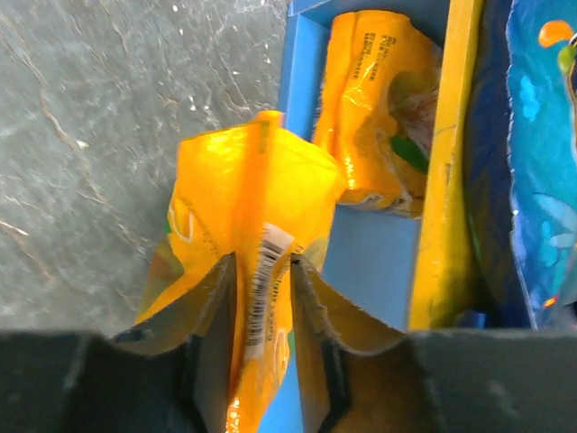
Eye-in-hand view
Measured from the camera, the closer of the glossy orange plastic candy pouch at pixel 249,194 and point 158,66 is the glossy orange plastic candy pouch at pixel 249,194.
The 3D distance between point 76,140 and the glossy orange plastic candy pouch at pixel 249,194 comes to 12.4 cm.
The picture puts point 120,173 at a depth of 22.7 cm.
The depth of point 119,182 is 22.7 cm.
From point 158,66 to point 387,184 it is 17.6 cm.
Measured in 3D, the distance from point 119,182 to point 120,173 is 0.5 cm.
